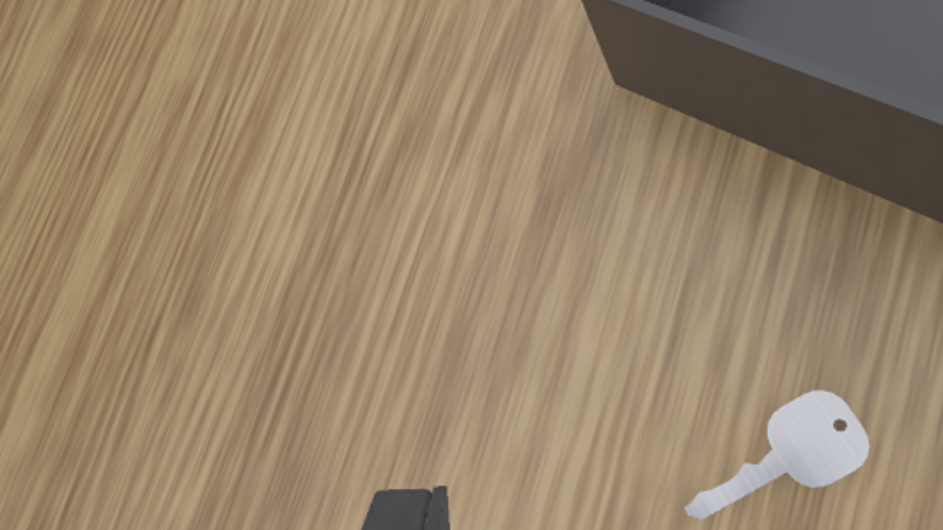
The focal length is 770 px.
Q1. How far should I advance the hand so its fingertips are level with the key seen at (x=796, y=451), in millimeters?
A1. Around 114 millimeters.

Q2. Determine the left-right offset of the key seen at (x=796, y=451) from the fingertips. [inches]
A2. 1.9 inches right.

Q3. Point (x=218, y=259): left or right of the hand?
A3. Left.

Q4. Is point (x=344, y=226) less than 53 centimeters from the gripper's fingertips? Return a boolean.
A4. True

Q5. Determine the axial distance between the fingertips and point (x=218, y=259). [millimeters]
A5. Around 218 millimeters.

